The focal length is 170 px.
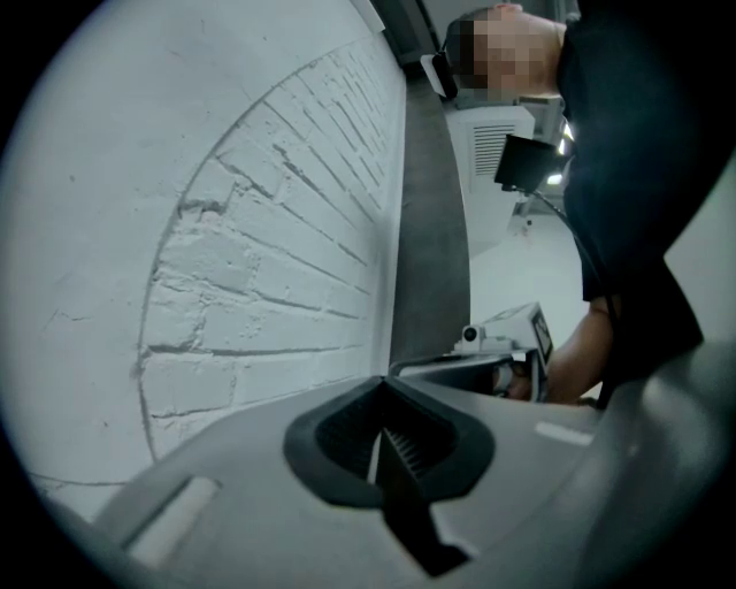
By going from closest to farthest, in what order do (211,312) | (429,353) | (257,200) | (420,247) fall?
(211,312) → (257,200) → (429,353) → (420,247)

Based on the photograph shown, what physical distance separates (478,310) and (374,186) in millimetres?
3189

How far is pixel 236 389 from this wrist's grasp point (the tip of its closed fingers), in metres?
0.16

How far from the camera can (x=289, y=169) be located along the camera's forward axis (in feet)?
0.69

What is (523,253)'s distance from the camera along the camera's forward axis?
2749 mm

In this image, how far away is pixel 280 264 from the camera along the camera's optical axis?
0.21m

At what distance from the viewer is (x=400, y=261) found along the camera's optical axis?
19.24 inches

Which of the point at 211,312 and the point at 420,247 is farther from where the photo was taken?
the point at 420,247

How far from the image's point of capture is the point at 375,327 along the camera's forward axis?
1.340ft

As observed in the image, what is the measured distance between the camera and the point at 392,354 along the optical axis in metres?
0.43

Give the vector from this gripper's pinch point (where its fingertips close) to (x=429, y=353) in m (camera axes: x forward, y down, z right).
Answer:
(0.286, 0.097, 0.133)

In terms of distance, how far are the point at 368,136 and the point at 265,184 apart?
1.396 feet

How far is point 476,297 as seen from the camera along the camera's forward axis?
2928 mm

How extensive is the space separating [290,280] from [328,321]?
0.10 metres

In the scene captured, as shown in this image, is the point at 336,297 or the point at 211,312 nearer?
the point at 211,312

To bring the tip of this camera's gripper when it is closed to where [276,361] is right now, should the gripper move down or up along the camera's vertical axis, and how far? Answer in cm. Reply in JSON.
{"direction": "down", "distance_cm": 3.4}

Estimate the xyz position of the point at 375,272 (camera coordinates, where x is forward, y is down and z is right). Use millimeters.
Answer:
(423, -48, 11)

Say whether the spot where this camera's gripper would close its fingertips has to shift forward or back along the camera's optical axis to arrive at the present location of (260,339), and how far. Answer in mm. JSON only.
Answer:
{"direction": "forward", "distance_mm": 66}

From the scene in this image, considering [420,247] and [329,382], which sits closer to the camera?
[329,382]

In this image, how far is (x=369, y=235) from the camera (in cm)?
41.0

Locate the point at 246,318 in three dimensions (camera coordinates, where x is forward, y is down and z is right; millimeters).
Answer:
(163, 28, -134)

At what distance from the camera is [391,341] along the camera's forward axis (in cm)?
44.4

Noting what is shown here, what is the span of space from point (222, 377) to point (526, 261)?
13.511 ft

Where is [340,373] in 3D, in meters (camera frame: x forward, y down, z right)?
(0.298, 0.149, -0.055)

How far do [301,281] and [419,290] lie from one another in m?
0.31

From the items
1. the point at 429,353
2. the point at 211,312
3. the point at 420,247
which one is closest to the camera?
the point at 211,312

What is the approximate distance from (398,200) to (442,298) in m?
0.35
